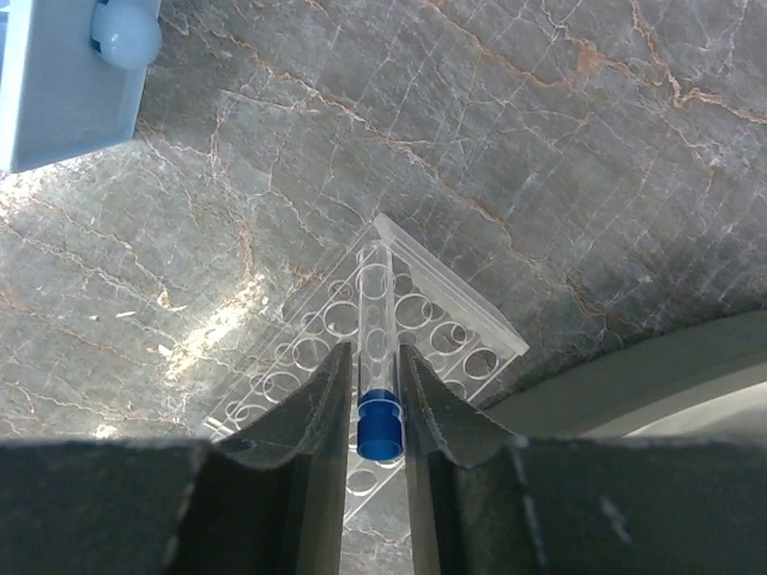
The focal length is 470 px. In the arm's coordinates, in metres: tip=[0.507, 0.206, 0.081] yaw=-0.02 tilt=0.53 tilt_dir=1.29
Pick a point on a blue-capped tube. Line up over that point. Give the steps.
Blue-capped tube: at (375, 300)
Going straight down, the gripper lands at: (375, 354)
Gap right in the image ≈ 0.002 m
Gap up in the image ≈ 0.012 m
Image right, in the arm's axes = (cos(yaw), sin(yaw)) = (cos(-0.02), sin(-0.02)) = (1.000, -0.020)
Image up, in the arm's axes = (-sin(yaw), cos(yaw)) = (0.020, 1.000)
Move = gap right × image right + gap up × image up = 0.002 × (1.000, -0.020) + 0.012 × (0.020, 1.000) = (0.002, 0.012) m
Goal = tip + move = (0.507, 0.206) + (0.002, 0.012) = (0.509, 0.218) m
Distance to move = √(0.002² + 0.012²) = 0.012 m
Lined up before moving (within 0.02 m)? 0.012 < 0.02, so yes
